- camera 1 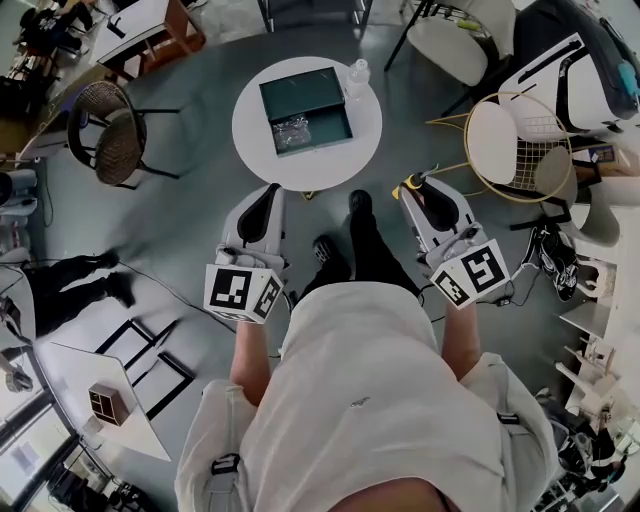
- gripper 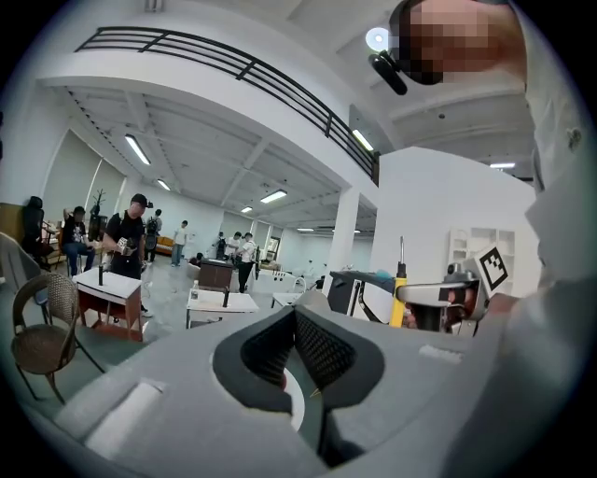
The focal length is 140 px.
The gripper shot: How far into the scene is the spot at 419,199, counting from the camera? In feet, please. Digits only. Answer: 7
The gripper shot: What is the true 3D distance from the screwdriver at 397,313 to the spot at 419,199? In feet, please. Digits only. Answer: 10
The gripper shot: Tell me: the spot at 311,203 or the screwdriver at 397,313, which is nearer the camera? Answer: screwdriver at 397,313
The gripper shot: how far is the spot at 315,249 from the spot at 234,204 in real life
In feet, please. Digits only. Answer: 11
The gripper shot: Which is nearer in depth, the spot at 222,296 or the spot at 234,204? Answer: spot at 222,296
